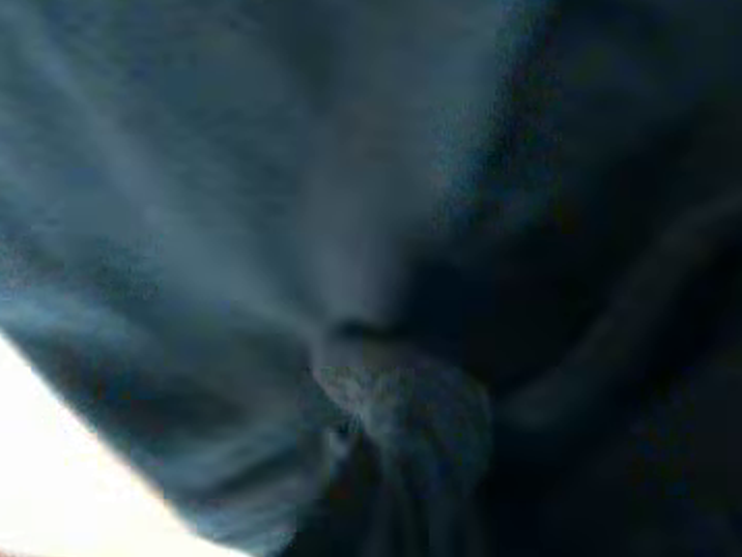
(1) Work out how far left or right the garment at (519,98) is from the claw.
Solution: 0.021 meters to the right, approximately.
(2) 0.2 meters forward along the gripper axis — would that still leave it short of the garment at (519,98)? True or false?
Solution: False
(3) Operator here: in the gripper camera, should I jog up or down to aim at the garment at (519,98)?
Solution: The gripper should go up.
